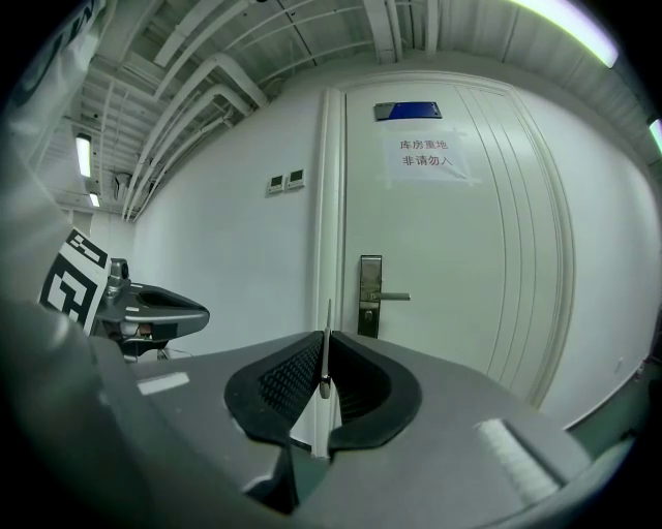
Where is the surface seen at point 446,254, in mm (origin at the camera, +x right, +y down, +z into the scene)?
(357, -19, 419)

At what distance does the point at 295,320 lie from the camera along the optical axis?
1.945ft

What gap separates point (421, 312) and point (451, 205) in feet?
1.18

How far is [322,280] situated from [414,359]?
1.582ft

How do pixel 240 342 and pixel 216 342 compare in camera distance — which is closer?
pixel 240 342

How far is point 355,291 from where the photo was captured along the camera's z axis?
1.683 feet

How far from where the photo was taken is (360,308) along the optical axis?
494 millimetres

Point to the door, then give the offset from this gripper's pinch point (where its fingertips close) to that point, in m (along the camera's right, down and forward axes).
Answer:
[455, 259], offset (0.392, -0.056, 0.301)

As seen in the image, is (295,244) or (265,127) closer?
(295,244)

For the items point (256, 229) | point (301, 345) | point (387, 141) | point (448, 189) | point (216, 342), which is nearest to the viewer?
point (301, 345)

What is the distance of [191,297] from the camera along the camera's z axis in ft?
3.00

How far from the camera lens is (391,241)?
1.577 ft

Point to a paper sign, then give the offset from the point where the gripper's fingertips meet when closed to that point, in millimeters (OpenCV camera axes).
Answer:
[424,156], offset (342, -425, 340)

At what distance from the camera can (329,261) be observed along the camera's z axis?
1.785 ft

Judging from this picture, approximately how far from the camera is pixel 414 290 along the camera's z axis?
0.45 meters

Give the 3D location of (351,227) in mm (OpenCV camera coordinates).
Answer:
(71, -115, 530)

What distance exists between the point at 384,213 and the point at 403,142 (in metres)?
0.30

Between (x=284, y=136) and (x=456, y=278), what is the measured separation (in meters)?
0.99

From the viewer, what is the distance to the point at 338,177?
1.819 feet

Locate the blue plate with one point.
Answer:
[409, 111]
